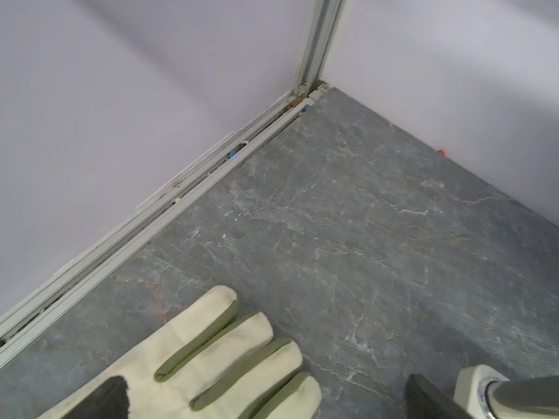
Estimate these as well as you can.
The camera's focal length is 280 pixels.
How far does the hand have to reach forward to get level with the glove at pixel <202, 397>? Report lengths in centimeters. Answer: I'd say 7.4 cm.
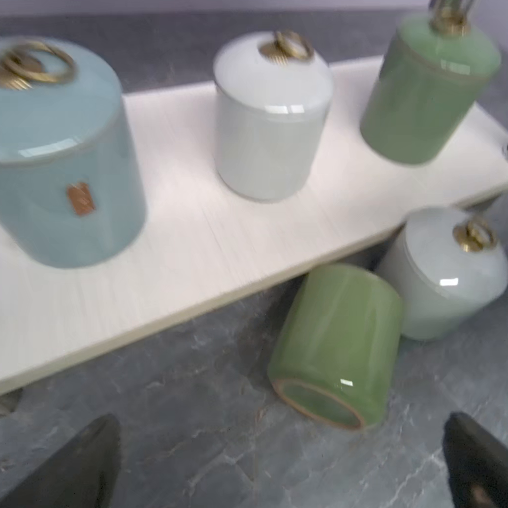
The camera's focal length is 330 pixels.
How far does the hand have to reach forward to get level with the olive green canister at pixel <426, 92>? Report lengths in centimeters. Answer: I'd say 20.1 cm.
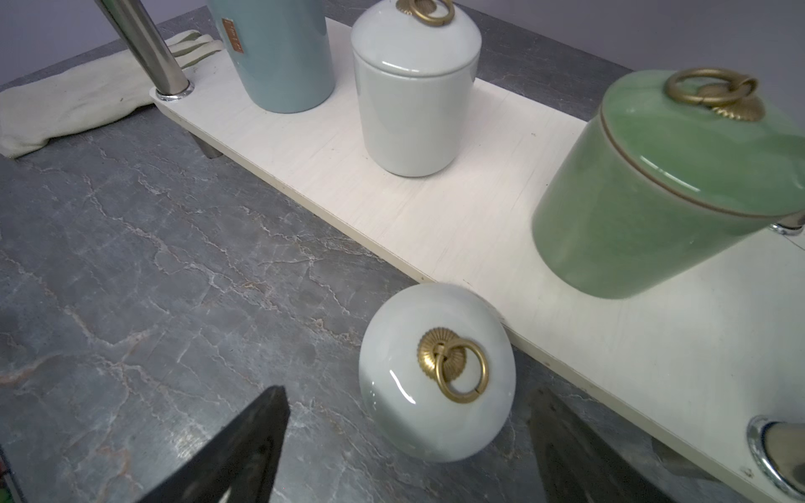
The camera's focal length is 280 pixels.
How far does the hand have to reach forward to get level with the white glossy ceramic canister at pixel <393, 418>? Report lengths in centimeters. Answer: I'd say 1.5 cm.
